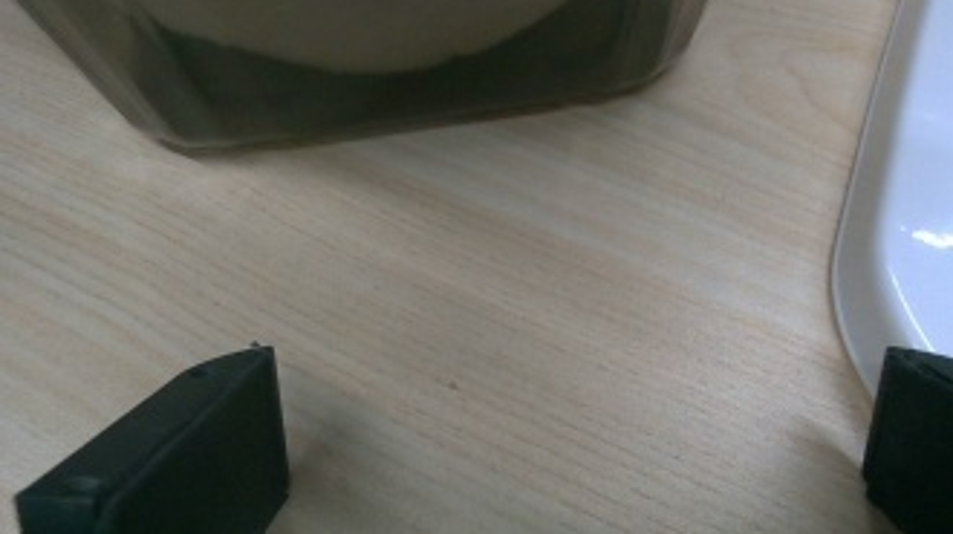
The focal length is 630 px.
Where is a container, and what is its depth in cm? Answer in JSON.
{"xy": [232, 62], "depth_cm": 10.6}
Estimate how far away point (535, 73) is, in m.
0.125
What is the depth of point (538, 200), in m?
0.124
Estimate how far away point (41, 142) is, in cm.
13.2
